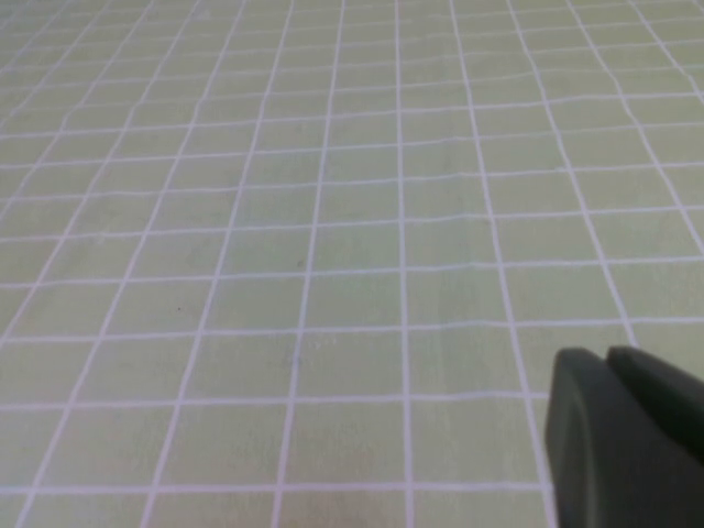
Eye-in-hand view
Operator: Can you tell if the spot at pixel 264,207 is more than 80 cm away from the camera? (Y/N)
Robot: N
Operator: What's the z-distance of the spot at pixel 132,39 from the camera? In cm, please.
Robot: Approximately 64.2 cm
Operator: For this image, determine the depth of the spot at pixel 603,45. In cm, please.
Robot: Approximately 54.9 cm
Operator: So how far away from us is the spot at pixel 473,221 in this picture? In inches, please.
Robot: Approximately 15.2 in
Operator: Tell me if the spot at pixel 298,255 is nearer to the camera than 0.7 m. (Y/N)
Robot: Y
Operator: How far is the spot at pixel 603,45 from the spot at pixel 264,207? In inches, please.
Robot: Approximately 12.9 in
